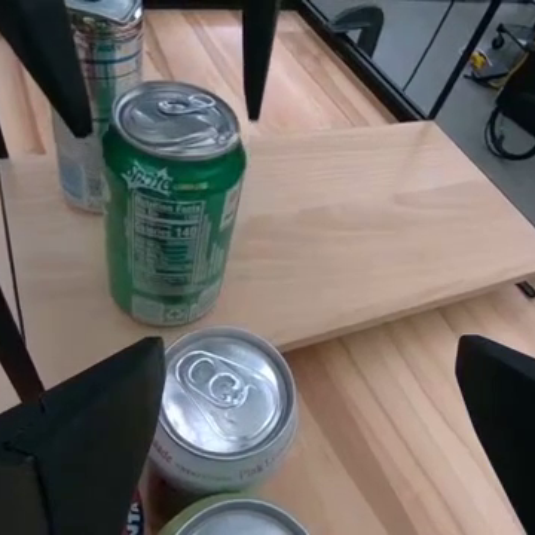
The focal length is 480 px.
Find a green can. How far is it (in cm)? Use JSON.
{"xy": [174, 153], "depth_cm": 19.3}
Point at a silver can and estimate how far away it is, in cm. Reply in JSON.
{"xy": [82, 156], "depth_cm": 29.0}
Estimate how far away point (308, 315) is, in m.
0.32
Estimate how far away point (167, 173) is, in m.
0.20
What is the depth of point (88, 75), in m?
0.25
